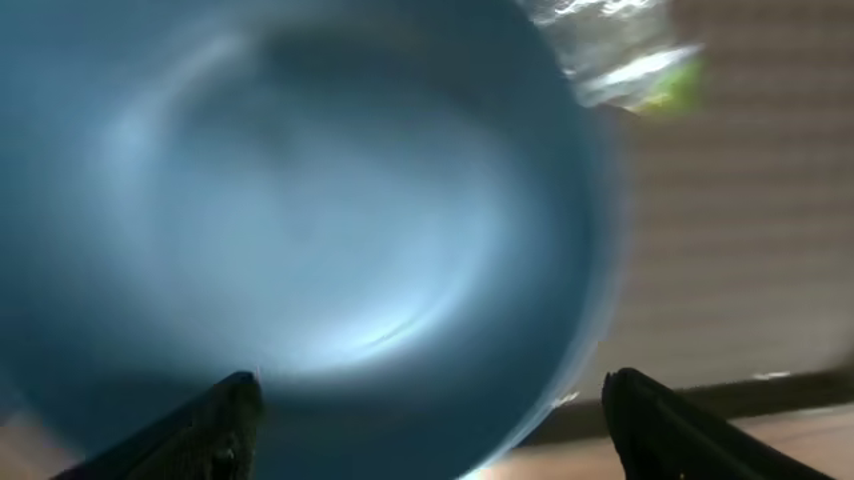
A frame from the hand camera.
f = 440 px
remaining stroke from fingertips to the foil wrapper near 629,62	12 cm
the foil wrapper near 629,62 side relative to gripper (left/right)	right
the foil wrapper near 629,62 above/below tool axis (wrist cam)	6 cm up
